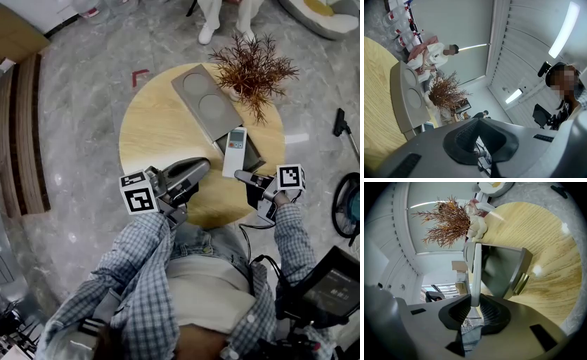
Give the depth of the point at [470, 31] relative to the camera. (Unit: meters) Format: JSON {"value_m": 1.44}
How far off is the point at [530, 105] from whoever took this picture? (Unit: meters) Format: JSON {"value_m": 1.78}
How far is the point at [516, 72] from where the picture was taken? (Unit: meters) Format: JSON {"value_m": 1.90}
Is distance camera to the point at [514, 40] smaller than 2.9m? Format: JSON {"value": true}
